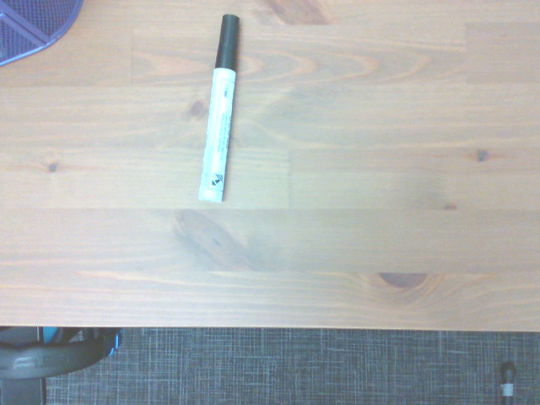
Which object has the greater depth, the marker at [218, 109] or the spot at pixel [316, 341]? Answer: The spot at pixel [316, 341].
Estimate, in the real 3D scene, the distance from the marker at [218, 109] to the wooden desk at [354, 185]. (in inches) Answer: ~4.4 in.
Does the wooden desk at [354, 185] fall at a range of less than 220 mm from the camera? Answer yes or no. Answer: No.
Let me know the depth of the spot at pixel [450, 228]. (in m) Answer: ~0.373 m.
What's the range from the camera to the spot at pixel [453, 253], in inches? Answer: ~14.7 in.
